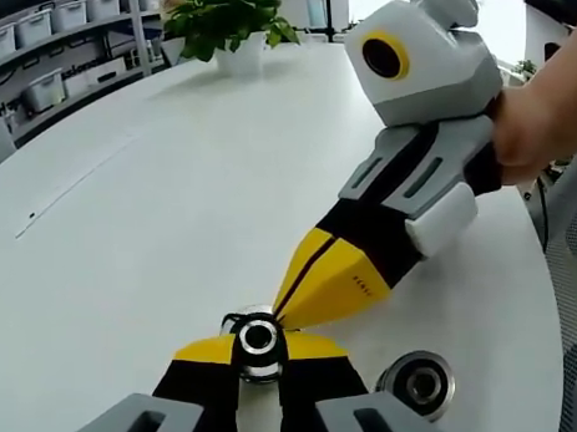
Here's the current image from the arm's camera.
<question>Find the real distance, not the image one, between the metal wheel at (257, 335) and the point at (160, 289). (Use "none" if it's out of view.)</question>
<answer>Estimated: 3.3 inches.</answer>
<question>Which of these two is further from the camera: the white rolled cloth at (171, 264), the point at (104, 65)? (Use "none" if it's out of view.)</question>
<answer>none</answer>
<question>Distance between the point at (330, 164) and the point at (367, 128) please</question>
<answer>Approximately 4.7 inches.</answer>
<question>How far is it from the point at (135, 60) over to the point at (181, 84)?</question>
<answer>Just about 84.1 inches.</answer>
